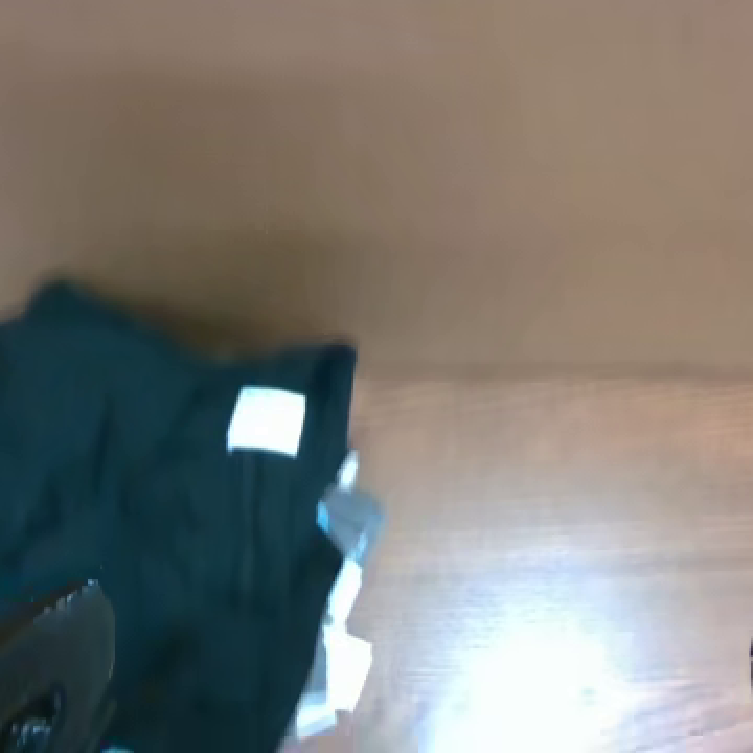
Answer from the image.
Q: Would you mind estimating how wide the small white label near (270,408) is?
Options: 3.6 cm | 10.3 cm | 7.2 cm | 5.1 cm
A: 3.6 cm
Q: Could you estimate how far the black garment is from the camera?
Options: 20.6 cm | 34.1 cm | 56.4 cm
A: 34.1 cm
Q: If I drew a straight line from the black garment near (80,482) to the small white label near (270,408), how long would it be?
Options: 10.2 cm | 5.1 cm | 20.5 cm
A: 10.2 cm
